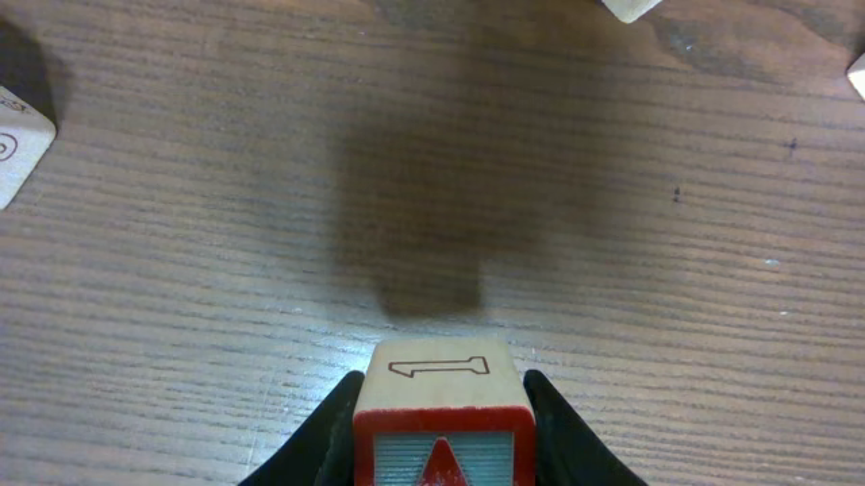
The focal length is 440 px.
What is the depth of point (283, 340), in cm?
12.9
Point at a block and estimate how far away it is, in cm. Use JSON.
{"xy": [442, 424], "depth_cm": 7.0}
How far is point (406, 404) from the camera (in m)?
0.071
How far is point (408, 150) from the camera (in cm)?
12.4
